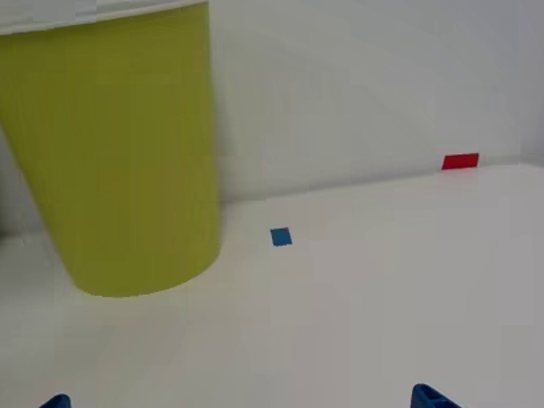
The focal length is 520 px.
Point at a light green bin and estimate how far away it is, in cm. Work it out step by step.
Location: (111, 160)
Edges: (17, 162), (216, 144)
Span in the image = sqrt((216 - 17)^2 + (162 - 144)^2) = 200 px
True span ≈ 16.8 cm
Depth = focal length * true span / span in the image = 520 * 16.8 / 200 = 43.7 cm
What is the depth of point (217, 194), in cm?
49.5
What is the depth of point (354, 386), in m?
0.34
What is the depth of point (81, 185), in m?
0.41
